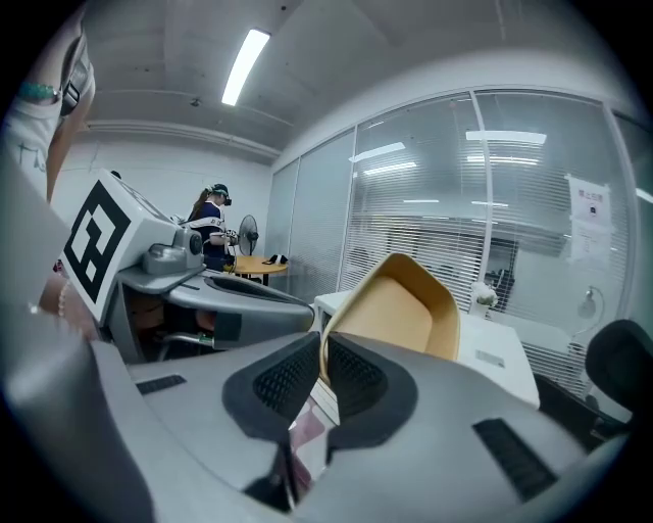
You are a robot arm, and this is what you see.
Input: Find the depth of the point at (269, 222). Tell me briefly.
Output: Around 297.5 centimeters.
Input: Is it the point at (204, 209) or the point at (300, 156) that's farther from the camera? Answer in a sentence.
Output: I think the point at (300, 156).
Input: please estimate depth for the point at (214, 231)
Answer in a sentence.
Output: It's 113.3 centimeters away.
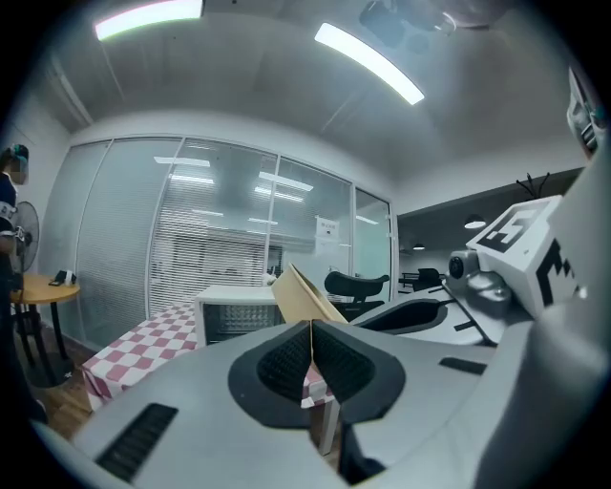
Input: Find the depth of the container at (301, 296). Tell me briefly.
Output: Around 15.8 centimeters.
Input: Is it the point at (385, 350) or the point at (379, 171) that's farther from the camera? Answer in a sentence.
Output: I think the point at (379, 171).
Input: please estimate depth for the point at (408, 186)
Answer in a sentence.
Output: It's 211.7 centimeters away.
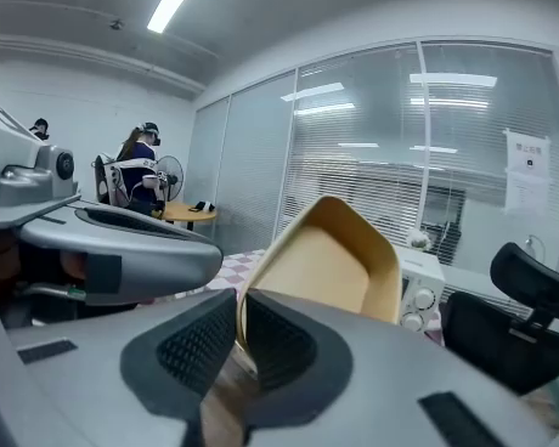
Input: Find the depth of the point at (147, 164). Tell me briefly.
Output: Around 111.2 centimeters.
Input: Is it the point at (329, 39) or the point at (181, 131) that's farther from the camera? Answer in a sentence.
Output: I think the point at (181, 131).
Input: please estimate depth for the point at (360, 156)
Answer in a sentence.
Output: It's 124.5 centimeters away.
